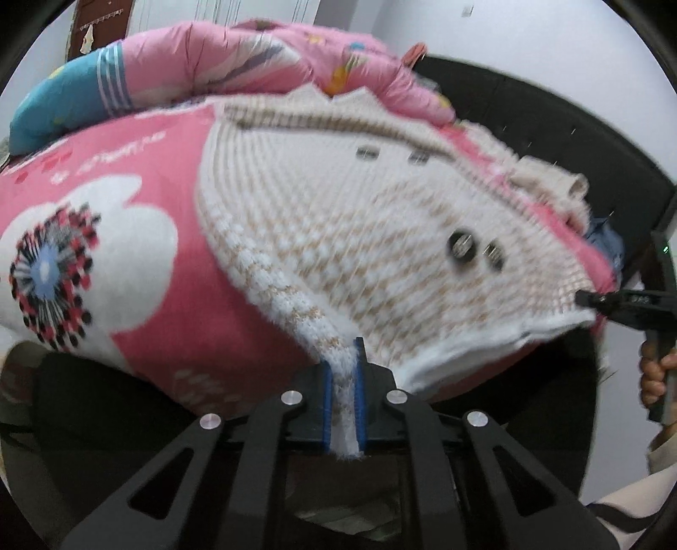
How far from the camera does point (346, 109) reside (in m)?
0.377

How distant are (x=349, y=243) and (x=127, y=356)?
17.9 cm

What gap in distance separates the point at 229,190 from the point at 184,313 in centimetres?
9.9

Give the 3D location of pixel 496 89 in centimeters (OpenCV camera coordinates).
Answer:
(76.4, -94.9, 82.8)

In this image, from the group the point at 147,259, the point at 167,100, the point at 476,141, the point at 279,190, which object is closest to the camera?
the point at 147,259

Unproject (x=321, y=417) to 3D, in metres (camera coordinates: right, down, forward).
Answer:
(-0.005, 0.041, 0.074)

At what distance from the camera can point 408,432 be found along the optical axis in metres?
0.064

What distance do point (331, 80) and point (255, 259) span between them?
0.895 meters

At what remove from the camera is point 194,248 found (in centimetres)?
15.3

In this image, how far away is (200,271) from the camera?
151mm

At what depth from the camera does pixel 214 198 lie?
17.1 centimetres

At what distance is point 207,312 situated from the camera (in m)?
0.151

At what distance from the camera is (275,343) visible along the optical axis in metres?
0.157

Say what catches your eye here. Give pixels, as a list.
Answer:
- puffy quilted pink duvet [237, 59]

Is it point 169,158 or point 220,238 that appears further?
point 169,158

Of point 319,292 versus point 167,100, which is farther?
point 167,100

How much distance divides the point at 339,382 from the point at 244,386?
97 millimetres

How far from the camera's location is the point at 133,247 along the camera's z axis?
0.140 metres
